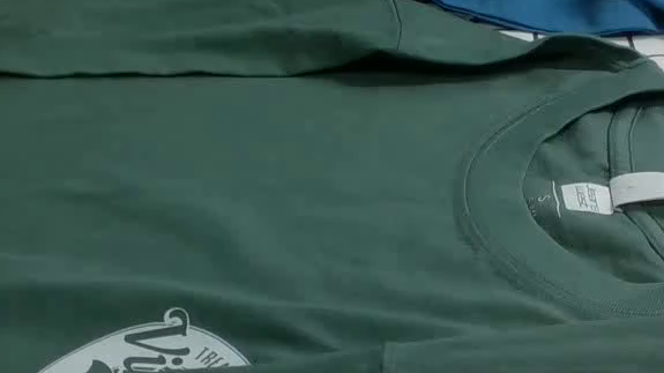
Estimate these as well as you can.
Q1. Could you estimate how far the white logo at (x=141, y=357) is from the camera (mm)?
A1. That's 360 mm.

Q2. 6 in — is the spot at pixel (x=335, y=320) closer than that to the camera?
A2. no

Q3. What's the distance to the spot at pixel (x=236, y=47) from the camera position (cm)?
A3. That's 55.5 cm.

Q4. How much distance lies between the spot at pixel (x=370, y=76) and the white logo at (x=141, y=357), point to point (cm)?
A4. They're about 22.5 cm apart.

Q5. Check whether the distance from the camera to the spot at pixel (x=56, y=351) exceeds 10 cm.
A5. yes

